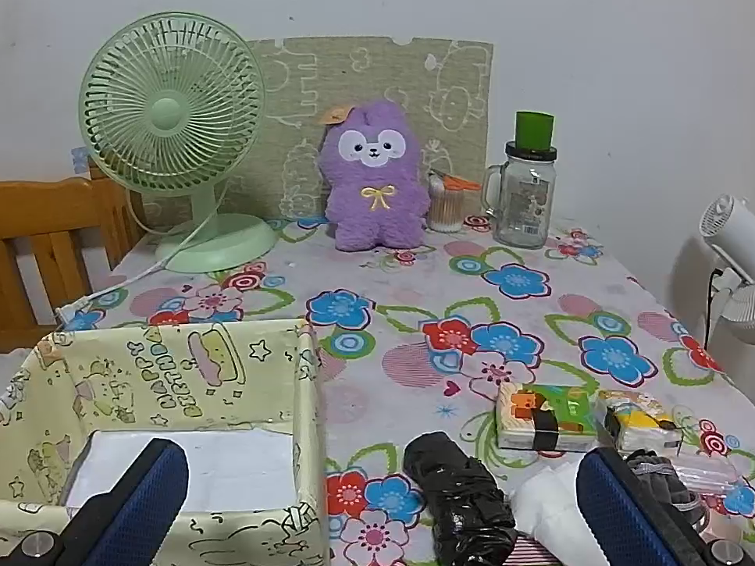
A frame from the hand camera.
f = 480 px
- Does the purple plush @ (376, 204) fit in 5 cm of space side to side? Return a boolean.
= false
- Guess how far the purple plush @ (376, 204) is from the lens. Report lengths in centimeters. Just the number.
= 62
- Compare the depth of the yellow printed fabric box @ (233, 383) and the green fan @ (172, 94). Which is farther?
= green fan
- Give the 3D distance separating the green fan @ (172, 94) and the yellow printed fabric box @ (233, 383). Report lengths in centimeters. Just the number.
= 32
